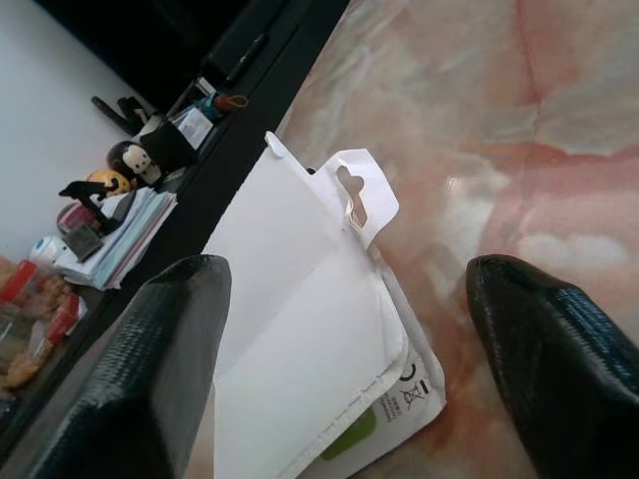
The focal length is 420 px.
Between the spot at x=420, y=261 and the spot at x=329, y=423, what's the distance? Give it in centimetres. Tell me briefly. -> That's roughly 5 cm.
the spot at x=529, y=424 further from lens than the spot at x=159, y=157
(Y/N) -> N
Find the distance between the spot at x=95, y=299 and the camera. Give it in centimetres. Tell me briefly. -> It's about 83 cm away.
